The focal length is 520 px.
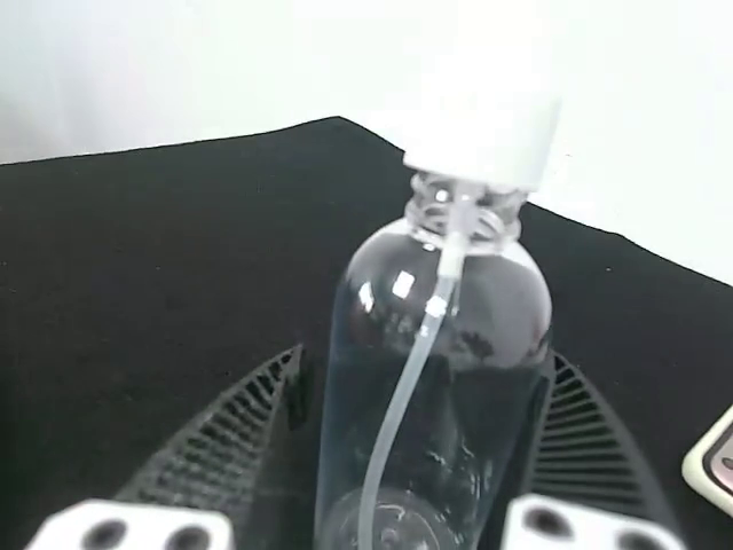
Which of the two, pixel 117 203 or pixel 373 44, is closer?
pixel 117 203

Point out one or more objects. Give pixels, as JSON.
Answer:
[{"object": "capped bottle", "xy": [430, 345]}]

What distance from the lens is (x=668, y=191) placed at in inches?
12.94

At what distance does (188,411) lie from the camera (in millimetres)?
166

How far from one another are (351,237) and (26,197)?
0.569 feet

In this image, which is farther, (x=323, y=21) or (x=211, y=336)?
(x=323, y=21)

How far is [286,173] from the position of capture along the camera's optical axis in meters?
0.33

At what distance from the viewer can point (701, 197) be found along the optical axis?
1.039 ft

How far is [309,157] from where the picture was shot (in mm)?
358

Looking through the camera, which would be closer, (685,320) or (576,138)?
(685,320)

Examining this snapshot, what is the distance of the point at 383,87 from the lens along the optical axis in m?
0.47

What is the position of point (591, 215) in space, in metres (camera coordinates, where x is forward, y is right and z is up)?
(0.365, 0.162, 0.037)

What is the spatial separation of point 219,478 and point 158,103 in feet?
2.69

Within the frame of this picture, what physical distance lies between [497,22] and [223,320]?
1.009ft

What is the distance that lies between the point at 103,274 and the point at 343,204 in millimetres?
135

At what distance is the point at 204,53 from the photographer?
0.67 m

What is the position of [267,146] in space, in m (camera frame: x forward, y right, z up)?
(0.364, -0.065, 0.086)

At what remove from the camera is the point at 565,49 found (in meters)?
0.35
